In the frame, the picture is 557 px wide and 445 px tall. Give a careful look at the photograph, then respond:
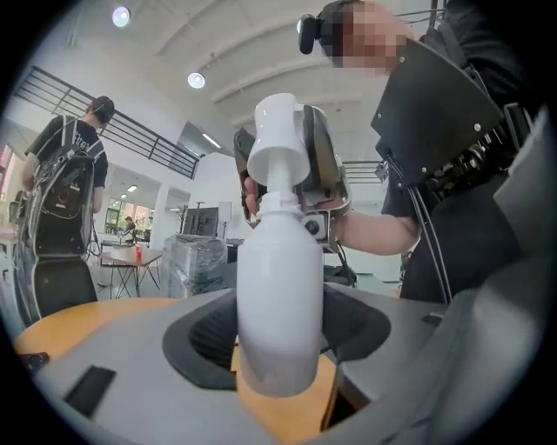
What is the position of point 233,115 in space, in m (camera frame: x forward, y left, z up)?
(5.393, 2.201, 5.258)

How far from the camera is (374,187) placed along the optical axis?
3.922 metres

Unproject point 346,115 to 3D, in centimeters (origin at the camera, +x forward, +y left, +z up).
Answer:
(460.8, -315.9, 474.9)

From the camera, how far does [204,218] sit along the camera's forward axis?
3.227 m

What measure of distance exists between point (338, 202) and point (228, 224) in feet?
11.043

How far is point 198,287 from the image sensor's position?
4.017 feet

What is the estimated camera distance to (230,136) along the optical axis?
618.9 centimetres

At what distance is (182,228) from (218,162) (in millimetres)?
2489

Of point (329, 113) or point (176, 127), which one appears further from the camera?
point (329, 113)

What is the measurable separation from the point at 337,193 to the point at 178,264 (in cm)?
169.1

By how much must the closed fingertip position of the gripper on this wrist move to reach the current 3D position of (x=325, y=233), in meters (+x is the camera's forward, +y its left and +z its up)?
(0.038, -0.048, 0.037)

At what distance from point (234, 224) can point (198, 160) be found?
365.0cm

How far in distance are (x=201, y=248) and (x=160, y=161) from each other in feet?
14.985

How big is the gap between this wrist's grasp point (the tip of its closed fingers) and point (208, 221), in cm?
357.5

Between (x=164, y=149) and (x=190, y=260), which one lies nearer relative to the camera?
(x=190, y=260)

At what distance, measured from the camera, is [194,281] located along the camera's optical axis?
1207 mm

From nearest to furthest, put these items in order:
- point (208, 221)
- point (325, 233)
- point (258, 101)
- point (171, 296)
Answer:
point (325, 233) < point (171, 296) < point (208, 221) < point (258, 101)

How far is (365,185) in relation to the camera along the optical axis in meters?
4.049

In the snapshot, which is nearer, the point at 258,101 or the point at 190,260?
the point at 190,260

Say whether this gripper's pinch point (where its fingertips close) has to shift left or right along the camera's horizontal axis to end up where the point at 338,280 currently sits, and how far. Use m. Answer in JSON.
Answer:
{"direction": "right", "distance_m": 0.777}

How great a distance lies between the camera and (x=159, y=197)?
345.1 cm

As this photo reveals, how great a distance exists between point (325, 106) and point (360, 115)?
1.712m

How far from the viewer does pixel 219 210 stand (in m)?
3.007

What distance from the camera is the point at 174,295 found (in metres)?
1.163

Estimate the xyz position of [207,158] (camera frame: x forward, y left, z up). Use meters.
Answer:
(4.464, 2.705, 2.353)

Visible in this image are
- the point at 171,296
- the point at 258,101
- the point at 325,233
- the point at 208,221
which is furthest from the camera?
the point at 258,101

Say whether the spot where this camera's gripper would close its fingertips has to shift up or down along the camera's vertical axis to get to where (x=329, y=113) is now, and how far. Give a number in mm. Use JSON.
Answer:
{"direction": "up", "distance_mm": 4874}
